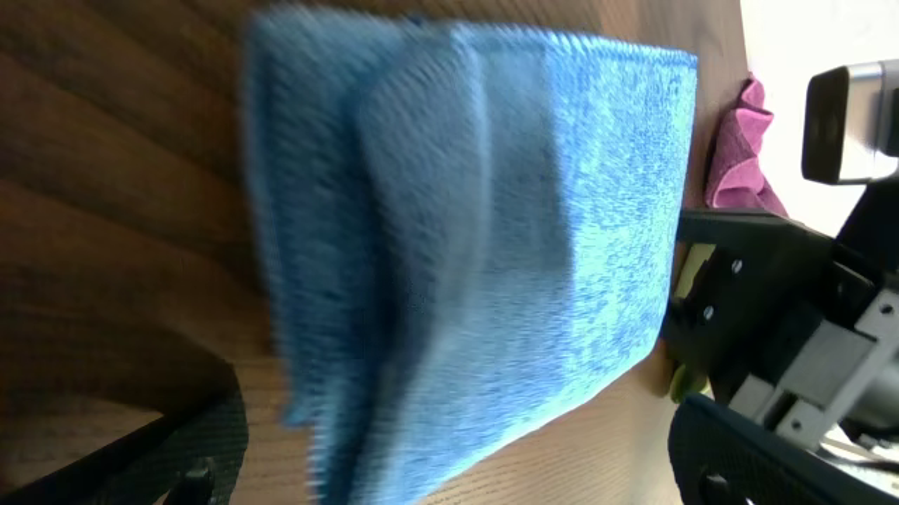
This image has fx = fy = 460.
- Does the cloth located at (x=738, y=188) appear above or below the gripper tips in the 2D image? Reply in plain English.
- The cloth located at (x=738, y=188) appears above the gripper tips in the 2D image.
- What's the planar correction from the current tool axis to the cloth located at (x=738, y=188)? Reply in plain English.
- You'd move 0.273 metres to the right and 0.063 metres down.
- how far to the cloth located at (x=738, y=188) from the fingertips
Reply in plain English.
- The gap is 0.446 metres.
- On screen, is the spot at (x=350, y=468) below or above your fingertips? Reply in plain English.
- In the photo, the spot at (x=350, y=468) is below the fingertips.
